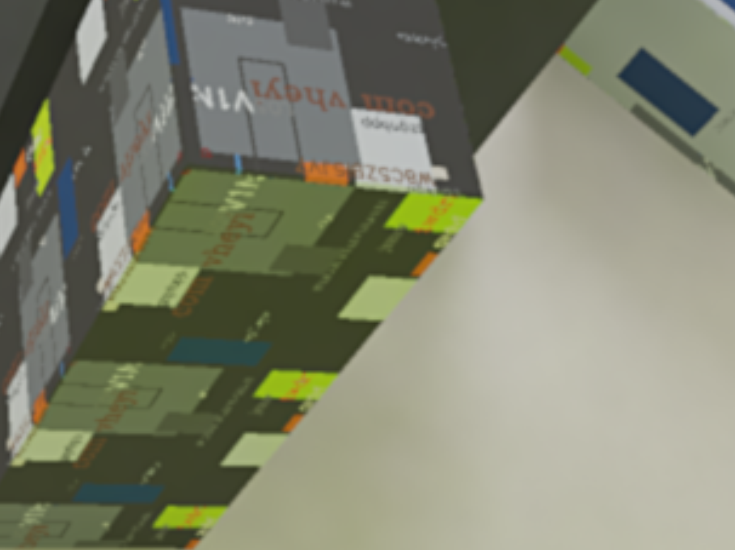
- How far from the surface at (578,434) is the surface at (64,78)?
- roughly 251mm
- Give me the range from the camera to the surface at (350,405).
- roughly 576mm
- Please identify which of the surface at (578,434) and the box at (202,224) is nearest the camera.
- the box at (202,224)
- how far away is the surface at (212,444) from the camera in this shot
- roughly 464mm
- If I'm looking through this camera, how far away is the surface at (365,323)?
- roughly 421mm
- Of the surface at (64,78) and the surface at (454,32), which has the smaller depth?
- the surface at (64,78)
